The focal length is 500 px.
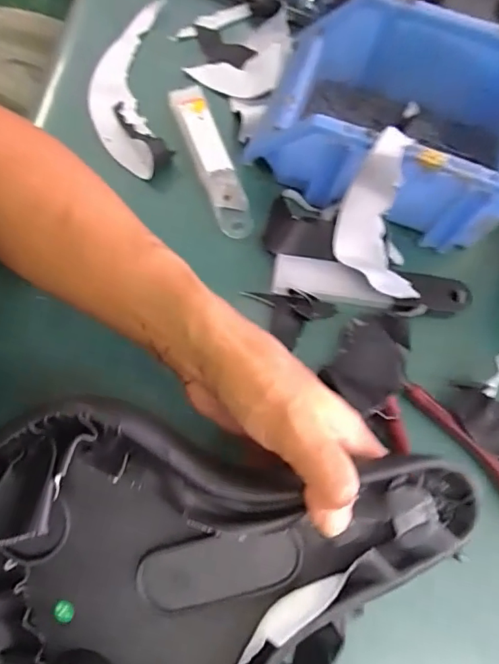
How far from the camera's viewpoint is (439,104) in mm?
413

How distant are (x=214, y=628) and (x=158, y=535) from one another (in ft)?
0.157

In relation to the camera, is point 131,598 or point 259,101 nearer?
point 131,598

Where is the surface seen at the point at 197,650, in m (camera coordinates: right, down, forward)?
(-0.024, 0.145, 0.220)

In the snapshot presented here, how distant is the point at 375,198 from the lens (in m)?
0.347

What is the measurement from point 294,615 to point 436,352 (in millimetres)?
208

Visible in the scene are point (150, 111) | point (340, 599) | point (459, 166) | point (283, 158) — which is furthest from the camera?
point (150, 111)

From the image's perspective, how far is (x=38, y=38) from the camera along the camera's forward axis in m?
0.878

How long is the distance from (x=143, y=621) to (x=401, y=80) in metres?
0.403

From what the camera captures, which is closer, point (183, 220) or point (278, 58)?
point (183, 220)

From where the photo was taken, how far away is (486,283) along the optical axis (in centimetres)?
39.5

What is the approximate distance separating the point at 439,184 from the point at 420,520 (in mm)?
202

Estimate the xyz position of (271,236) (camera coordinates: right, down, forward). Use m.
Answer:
(0.013, -0.065, 0.354)

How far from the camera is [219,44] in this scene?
1.393 feet

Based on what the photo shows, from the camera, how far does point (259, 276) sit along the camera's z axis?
35.8 centimetres

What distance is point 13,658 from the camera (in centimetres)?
23.3

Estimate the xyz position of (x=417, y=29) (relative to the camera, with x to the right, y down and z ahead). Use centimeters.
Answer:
(10.9, -20.1, 36.8)

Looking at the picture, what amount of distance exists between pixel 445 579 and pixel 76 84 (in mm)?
462

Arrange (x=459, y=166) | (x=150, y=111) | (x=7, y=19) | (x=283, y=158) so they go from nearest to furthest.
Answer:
1. (x=459, y=166)
2. (x=283, y=158)
3. (x=150, y=111)
4. (x=7, y=19)

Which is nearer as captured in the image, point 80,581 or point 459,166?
point 80,581

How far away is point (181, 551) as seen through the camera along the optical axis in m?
0.225

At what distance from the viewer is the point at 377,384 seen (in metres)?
0.329

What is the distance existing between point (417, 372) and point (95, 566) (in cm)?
23.1
